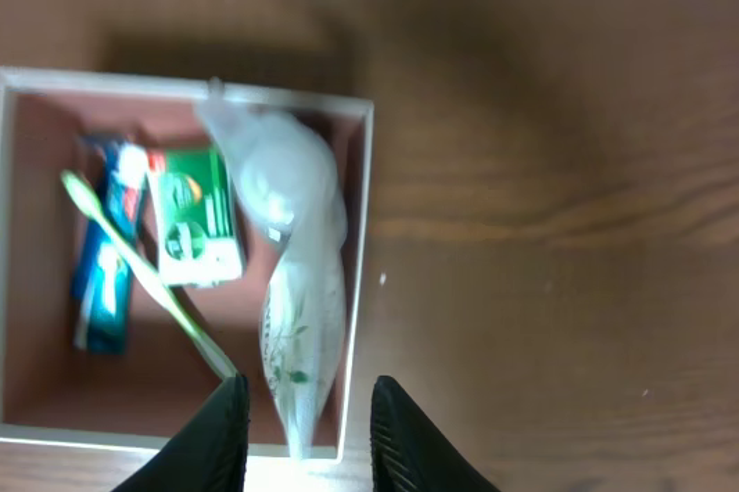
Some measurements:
What is the depth gap between the gripper fingertips and the green soap pack, along the approach direction only? Round it. Tell me briefly.
=> About 21 cm along the axis.
Test item: indicate whether the green soap pack is located left or right of the gripper. Tell me briefly.
=> Left, judging by the image.
